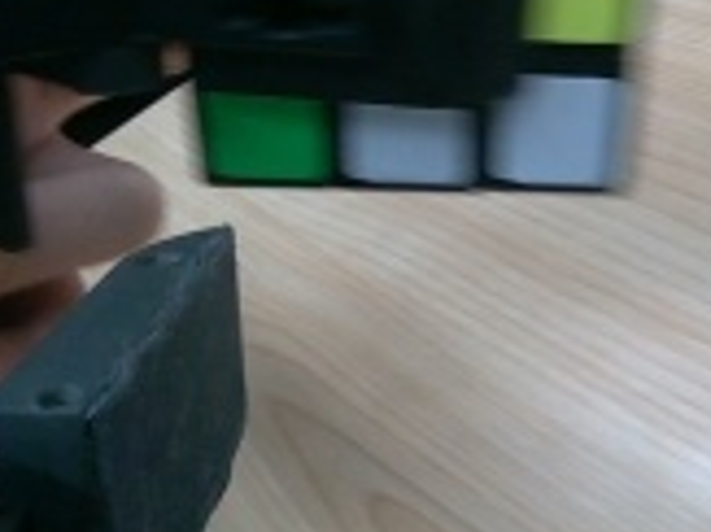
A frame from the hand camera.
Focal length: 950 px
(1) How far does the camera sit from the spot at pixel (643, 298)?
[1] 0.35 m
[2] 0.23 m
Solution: 2
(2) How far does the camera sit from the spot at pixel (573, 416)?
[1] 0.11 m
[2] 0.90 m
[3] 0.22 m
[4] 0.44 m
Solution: 3
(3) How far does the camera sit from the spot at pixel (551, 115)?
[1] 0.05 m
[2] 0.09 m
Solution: 2
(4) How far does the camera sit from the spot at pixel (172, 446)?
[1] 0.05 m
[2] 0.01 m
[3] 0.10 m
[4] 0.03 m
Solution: 3
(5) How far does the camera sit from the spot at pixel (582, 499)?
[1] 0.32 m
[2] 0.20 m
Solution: 2
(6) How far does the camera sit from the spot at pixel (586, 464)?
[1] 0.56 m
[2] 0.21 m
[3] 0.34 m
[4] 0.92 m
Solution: 2
